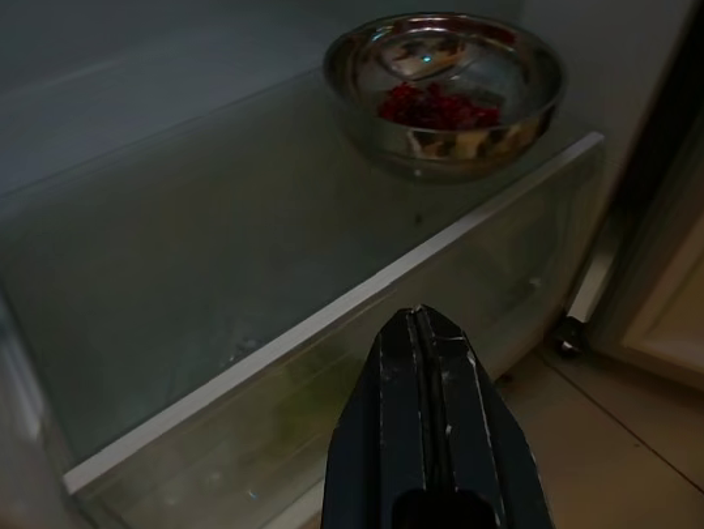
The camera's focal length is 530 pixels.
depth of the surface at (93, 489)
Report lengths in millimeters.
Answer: About 274 millimetres.
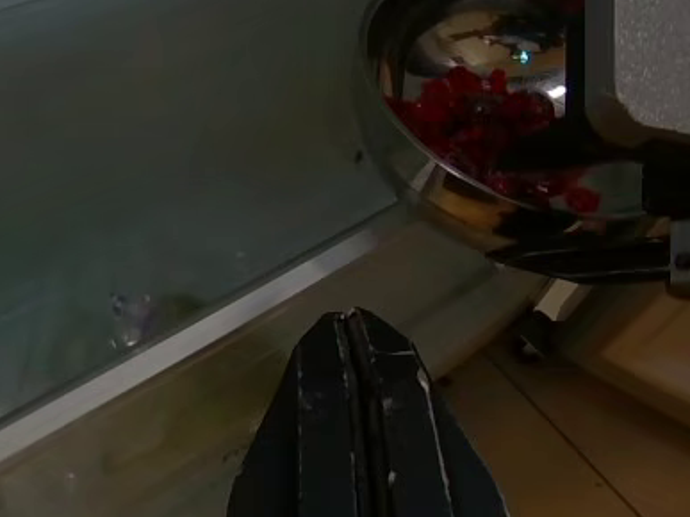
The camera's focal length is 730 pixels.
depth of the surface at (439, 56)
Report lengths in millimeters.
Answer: About 347 millimetres.
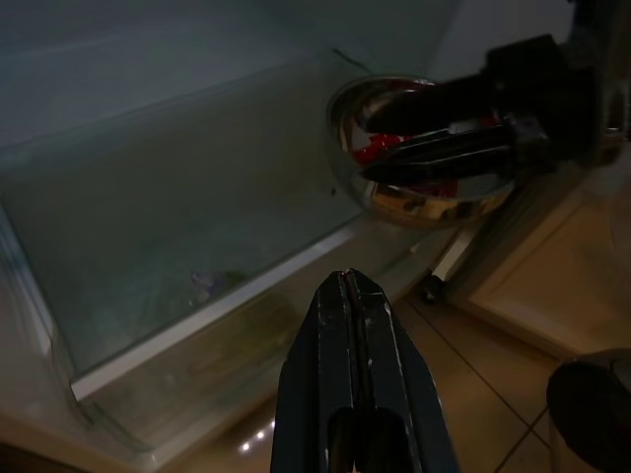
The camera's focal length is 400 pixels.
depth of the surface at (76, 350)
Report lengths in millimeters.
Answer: About 308 millimetres.
